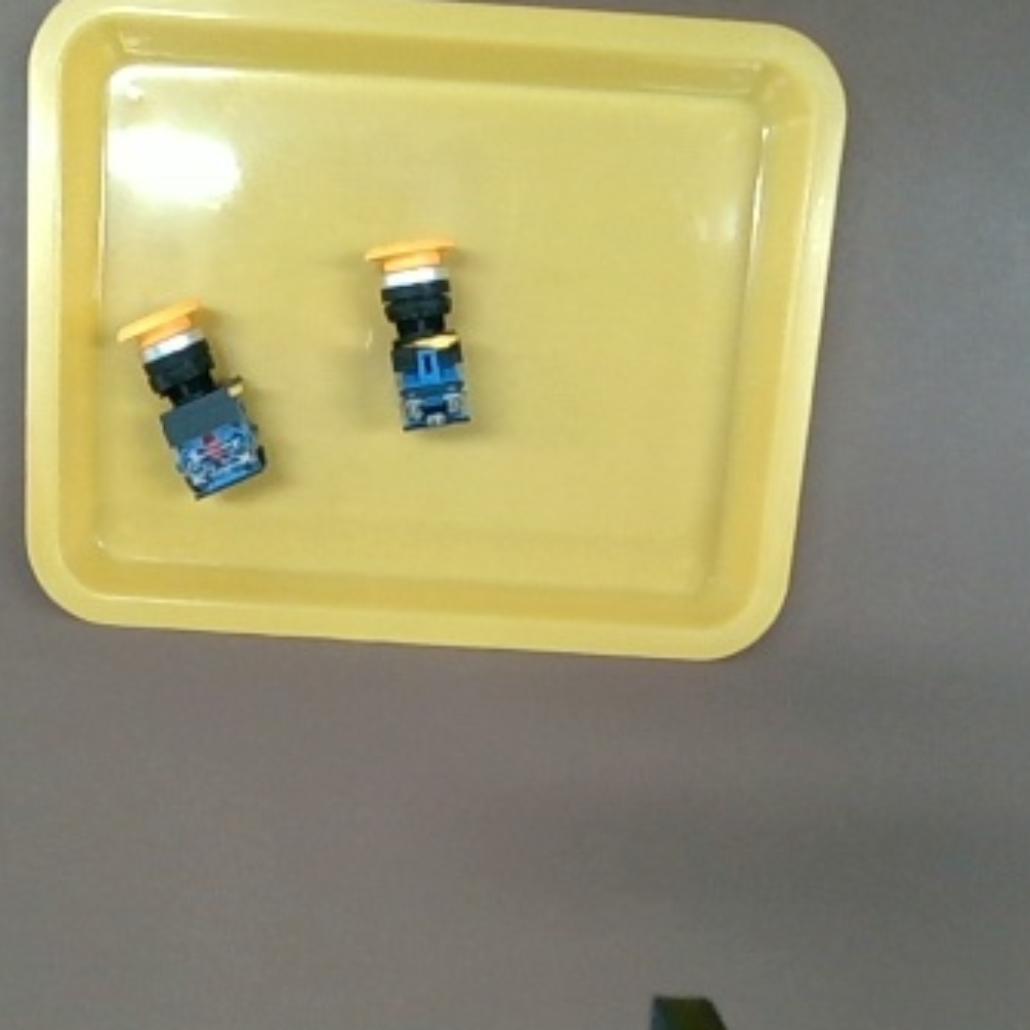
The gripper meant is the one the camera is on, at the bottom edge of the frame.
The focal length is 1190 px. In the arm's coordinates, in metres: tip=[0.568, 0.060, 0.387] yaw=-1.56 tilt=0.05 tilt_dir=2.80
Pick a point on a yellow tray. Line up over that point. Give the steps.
Yellow tray: pixel (631, 170)
Where the gripper would land: (372, 581)
Error right in the image ≈ 0.114 m
Error up in the image ≈ 0.179 m
Image right, in the arm's axes = (cos(yaw), sin(yaw)) = (cos(-1.56), sin(-1.56)) = (0.011, -1.000)
Image up, in the arm's axes = (-sin(yaw), cos(yaw)) = (1.000, 0.011)
Move = error right × image right + error up × image up = 0.114 × (0.011, -1.000) + 0.179 × (1.000, 0.011) = (0.180, -0.112) m
Target = tip + move = (0.568, 0.060) + (0.180, -0.112) = (0.748, -0.052) m
Distance to move = √(0.180² + (-0.112)²) = 0.212 m
Lined up to begin with (within 0.02 m)? 0.212 ≥ 0.02, so no
